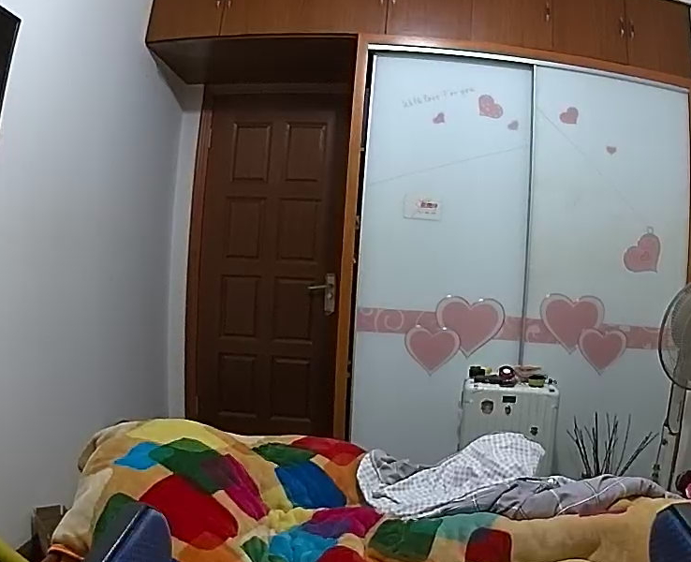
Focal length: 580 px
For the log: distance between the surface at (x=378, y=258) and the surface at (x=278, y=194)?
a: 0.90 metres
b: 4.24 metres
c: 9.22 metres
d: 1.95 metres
a
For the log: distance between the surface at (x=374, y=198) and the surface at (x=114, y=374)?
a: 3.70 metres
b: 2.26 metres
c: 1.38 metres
c
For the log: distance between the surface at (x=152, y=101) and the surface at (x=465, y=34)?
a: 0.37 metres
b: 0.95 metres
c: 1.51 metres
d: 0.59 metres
c
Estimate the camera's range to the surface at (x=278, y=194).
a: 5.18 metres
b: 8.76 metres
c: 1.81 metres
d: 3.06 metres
d
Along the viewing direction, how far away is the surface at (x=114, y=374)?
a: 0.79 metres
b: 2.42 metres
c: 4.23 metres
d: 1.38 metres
b
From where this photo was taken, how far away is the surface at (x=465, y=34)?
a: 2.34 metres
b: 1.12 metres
a
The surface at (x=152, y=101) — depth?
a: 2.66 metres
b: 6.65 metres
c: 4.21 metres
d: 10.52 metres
a
